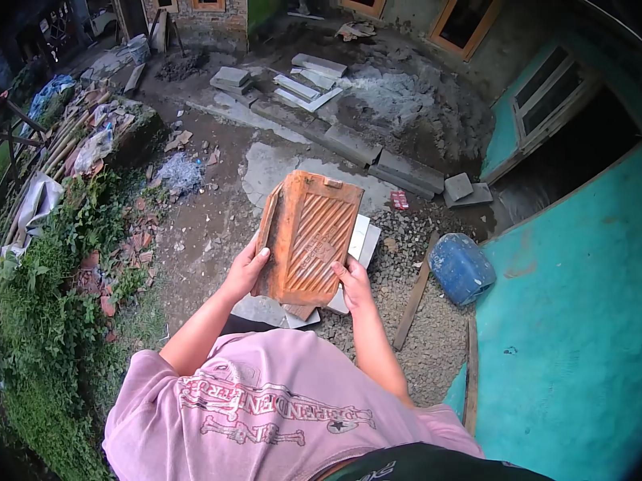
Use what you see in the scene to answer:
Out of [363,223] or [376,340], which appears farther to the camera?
[363,223]

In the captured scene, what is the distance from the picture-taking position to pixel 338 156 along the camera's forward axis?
1.939 m

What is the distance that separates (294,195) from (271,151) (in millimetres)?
1567

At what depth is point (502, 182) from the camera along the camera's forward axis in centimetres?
195.7

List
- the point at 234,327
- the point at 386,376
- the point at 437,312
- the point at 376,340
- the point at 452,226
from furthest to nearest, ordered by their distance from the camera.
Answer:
the point at 452,226
the point at 437,312
the point at 234,327
the point at 376,340
the point at 386,376

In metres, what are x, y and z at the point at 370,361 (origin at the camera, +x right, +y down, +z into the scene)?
(0.108, 0.269, 0.494)

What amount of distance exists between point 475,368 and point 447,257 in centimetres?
69.5

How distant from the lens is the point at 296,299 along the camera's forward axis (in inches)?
21.30

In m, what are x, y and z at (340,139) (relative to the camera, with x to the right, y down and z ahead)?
(0.151, -0.804, 1.852)

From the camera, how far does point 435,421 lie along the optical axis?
0.287 metres

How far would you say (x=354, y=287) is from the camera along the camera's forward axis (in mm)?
539

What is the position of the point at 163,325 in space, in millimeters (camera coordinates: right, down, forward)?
(-1091, 584, 1383)

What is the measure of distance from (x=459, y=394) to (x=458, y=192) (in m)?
1.588

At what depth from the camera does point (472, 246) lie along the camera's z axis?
4.476 feet

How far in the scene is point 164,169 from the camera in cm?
171.6

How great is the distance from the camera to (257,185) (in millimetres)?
1808

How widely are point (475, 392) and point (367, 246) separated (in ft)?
3.533

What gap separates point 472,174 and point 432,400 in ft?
6.556

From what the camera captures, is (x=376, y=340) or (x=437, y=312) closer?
(x=376, y=340)

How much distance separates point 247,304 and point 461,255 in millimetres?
1363

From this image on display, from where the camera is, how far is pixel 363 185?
193.1cm

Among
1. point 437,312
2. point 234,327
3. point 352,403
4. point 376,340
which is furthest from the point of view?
point 437,312

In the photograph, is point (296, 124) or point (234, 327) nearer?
point (234, 327)
